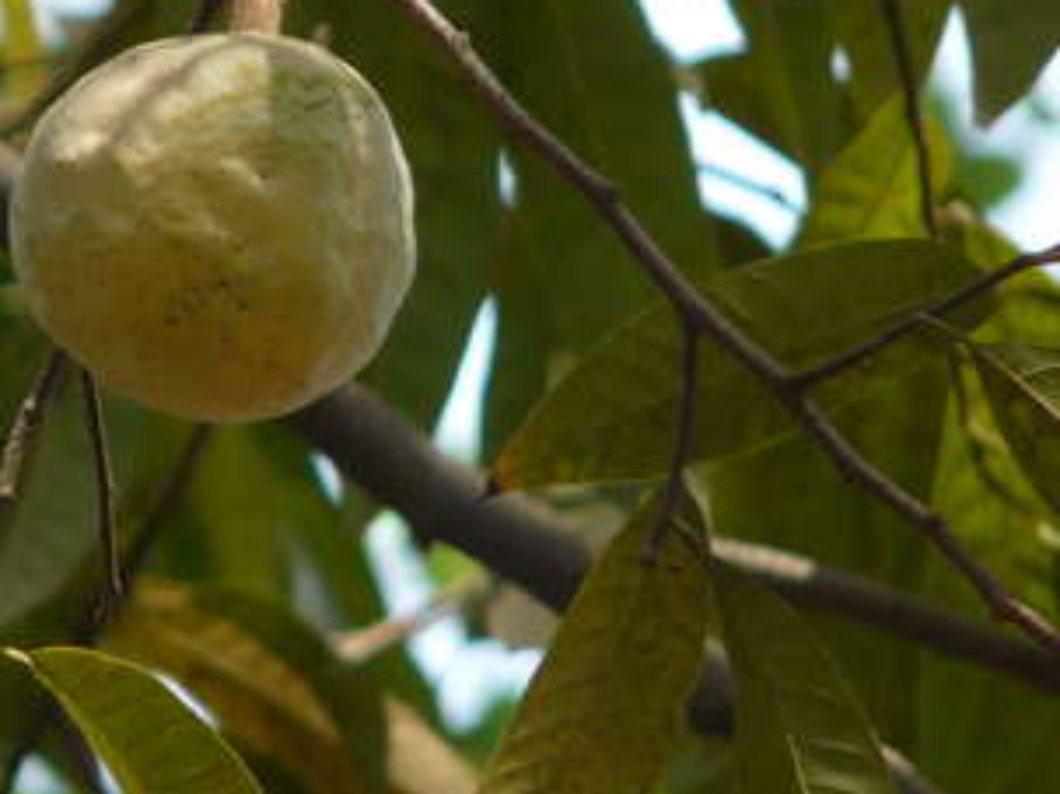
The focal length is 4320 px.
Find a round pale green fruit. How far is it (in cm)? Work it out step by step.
Location: (215, 225)
Opposite edges: (12, 229), (411, 222)
Size in pixels = sqrt((411 - 12)**2 + (229 - 222)**2) = 399 px
Real size ~ 6.7 cm
Depth = focal length * real size / size in pixels = 4320 * 6.7 / 399 = 72.5 cm
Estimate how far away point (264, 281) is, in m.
0.720
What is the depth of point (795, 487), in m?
1.022
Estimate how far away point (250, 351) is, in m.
0.723
